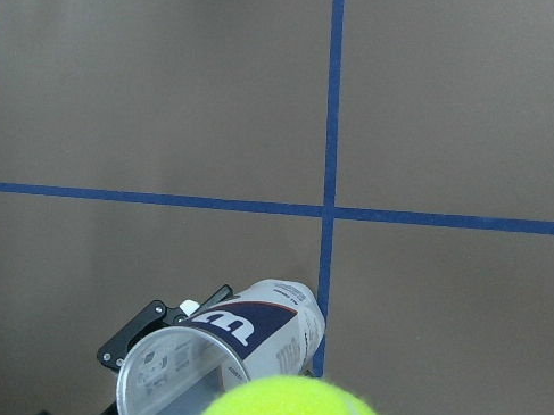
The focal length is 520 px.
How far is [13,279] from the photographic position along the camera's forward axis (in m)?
0.555

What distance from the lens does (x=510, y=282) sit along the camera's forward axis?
16.61 inches

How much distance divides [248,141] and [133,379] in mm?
254

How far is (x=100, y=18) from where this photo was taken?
527mm

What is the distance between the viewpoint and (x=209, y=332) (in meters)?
0.269

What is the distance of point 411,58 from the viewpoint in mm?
443

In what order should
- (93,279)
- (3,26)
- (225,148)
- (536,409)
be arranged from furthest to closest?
(3,26) → (93,279) → (225,148) → (536,409)

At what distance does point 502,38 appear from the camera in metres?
0.424

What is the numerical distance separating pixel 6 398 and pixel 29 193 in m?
0.224

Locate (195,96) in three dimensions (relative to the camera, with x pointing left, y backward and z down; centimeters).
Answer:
(7.9, -49.7, -10.7)

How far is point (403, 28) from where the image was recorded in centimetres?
44.4

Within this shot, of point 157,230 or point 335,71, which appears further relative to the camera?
point 157,230

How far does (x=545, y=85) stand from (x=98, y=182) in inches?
16.17

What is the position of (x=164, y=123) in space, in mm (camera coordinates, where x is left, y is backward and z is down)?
(110, -506, -82)

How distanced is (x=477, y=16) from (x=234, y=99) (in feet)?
0.705

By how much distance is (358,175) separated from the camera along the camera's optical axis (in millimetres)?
454

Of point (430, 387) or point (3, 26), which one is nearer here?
point (430, 387)

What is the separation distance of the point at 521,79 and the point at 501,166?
70mm

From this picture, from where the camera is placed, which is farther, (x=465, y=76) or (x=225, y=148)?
(x=225, y=148)

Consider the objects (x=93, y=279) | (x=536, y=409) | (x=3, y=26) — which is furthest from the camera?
(x=3, y=26)

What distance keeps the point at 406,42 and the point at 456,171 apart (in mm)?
115

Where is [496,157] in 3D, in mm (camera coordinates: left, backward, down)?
(-173, -425, -40)

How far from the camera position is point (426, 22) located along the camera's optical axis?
0.440 meters
